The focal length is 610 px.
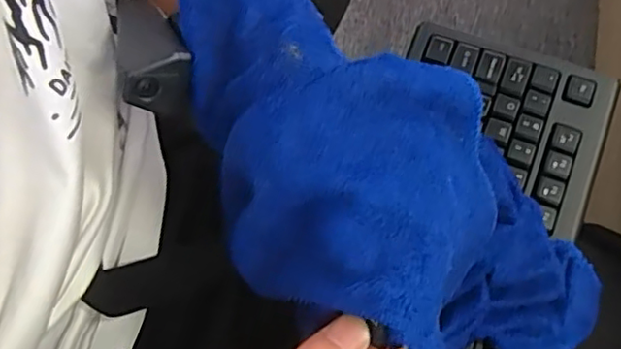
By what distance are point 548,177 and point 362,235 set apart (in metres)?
0.20

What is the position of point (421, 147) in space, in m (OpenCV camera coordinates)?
(0.049, -0.012, 0.265)

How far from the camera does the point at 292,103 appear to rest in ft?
0.83

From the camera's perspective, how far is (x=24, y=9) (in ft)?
0.81

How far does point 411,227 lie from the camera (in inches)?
9.84

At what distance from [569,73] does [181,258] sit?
0.961 feet

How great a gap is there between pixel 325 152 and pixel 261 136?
0.089 feet

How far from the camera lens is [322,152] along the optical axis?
0.25 m

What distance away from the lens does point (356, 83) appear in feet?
0.83

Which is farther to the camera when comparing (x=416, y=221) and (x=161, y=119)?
(x=161, y=119)

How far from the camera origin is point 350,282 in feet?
0.81

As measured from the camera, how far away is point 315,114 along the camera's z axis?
25.2cm

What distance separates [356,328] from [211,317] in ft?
0.57

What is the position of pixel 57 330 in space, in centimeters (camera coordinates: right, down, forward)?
(-14.6, 9.2, 37.5)

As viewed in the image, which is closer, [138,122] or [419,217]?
[419,217]

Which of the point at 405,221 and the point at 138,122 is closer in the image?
the point at 405,221

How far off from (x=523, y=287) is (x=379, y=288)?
0.502 ft

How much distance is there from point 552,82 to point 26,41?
32.0 centimetres

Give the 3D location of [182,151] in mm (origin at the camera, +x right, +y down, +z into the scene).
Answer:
(-86, -15, 433)

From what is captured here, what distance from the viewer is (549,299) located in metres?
0.36

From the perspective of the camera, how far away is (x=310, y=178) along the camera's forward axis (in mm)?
247
